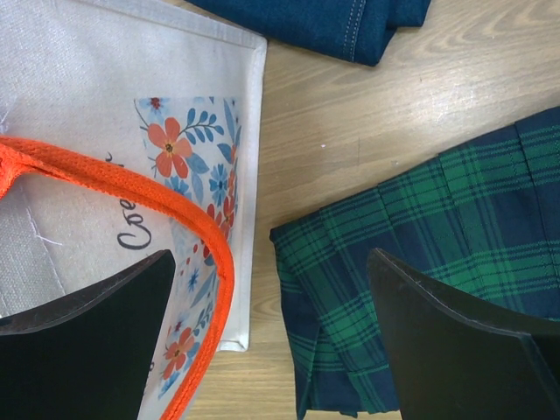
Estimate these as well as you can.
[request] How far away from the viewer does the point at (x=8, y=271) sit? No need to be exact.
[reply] ~5 in
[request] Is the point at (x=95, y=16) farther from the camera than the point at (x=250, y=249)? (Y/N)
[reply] N
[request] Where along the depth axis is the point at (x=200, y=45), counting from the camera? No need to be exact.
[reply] ~10 in
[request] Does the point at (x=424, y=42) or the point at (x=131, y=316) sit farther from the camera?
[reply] The point at (x=424, y=42)
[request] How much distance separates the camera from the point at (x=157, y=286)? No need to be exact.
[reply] ~5 in
